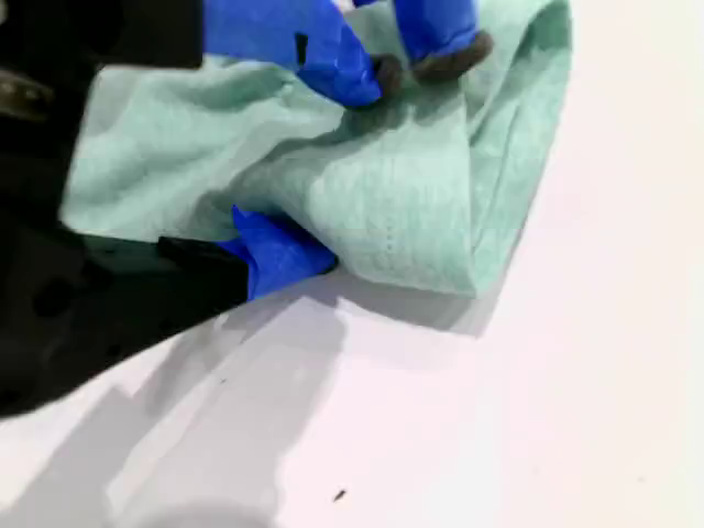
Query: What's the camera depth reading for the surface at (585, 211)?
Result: Approximately 152 millimeters.
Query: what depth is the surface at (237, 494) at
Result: Approximately 121 millimeters.
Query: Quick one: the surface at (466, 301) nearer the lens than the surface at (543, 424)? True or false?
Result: False.
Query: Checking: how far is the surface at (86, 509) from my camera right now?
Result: Approximately 127 millimeters.
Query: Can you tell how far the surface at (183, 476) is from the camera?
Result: Approximately 127 millimeters.
